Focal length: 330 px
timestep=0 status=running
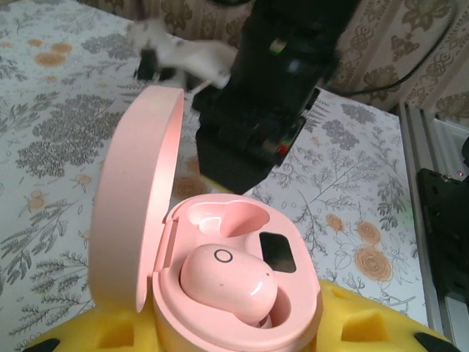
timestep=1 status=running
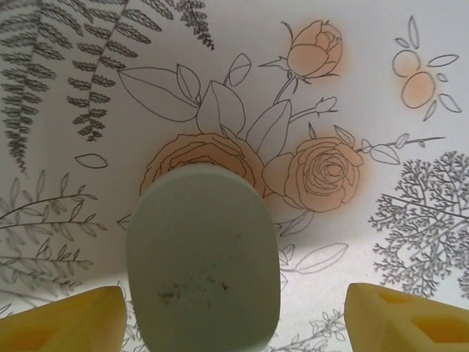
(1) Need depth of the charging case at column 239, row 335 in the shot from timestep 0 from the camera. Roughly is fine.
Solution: 6 cm
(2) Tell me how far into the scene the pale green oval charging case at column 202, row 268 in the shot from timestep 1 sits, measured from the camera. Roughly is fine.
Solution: 8 cm
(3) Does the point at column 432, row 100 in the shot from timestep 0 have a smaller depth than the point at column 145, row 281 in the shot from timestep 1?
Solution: No
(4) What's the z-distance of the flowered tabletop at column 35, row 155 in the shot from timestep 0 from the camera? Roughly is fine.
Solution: 33 cm
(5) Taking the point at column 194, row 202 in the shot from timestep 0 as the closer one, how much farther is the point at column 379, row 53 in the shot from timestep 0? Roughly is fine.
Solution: 48 cm
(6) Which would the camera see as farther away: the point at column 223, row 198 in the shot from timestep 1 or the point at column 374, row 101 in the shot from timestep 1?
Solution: The point at column 374, row 101 in the shot from timestep 1
